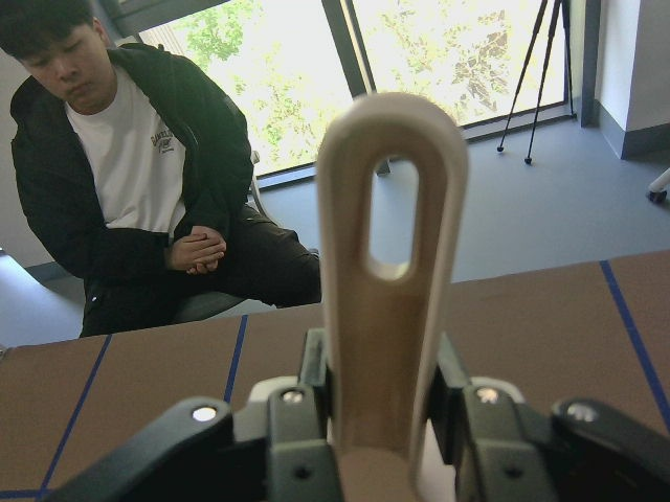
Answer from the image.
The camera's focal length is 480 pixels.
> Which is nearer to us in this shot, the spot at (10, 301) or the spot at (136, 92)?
The spot at (136, 92)
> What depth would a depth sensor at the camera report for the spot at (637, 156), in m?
~1.797 meters
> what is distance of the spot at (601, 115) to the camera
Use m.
~1.935 meters
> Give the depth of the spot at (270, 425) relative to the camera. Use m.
~0.098 meters
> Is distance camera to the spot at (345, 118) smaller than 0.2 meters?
Yes
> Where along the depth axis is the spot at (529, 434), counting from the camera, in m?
~0.099 meters
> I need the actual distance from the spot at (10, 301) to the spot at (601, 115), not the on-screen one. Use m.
~2.830 meters
